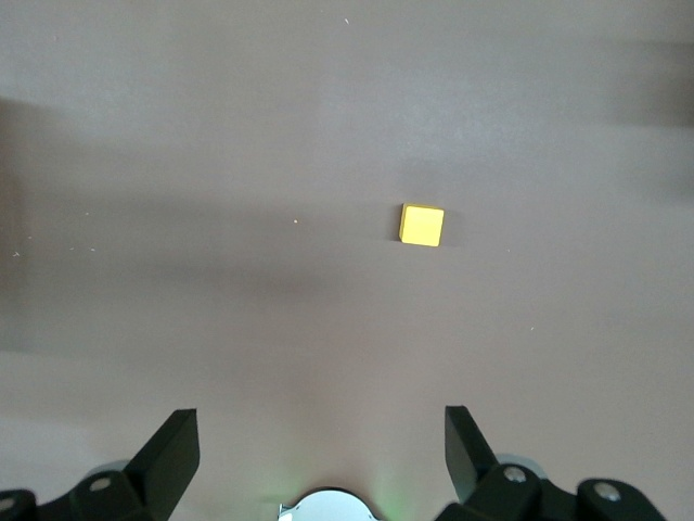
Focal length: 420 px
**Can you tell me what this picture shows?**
A small yellow block sits on a plain grey surface, with the black fingers of a gripper reaching in from the bottom edge.

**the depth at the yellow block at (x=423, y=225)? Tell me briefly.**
Roughly 55.5 centimetres from the viewpoint.

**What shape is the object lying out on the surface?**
Cube-like, with a squarish face

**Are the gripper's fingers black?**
Yes, the gripper's fingers are black.

